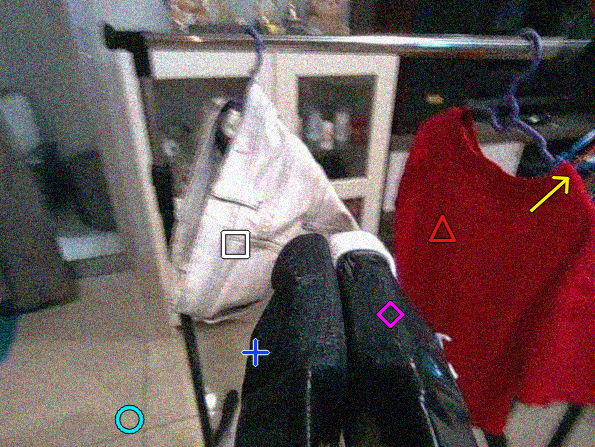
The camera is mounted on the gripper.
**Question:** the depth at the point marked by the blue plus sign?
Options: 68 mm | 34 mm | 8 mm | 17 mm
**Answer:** 68 mm

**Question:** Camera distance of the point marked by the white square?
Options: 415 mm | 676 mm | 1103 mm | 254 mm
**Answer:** 415 mm

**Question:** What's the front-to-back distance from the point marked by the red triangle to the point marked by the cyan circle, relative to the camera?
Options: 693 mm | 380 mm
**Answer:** 380 mm

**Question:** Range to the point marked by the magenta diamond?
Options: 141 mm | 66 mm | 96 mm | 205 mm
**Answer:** 66 mm

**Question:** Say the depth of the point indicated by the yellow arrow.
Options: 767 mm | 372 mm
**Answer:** 372 mm

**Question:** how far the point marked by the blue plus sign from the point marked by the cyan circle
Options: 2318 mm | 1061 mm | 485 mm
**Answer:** 1061 mm

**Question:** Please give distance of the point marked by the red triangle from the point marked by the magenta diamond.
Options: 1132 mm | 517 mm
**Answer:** 517 mm

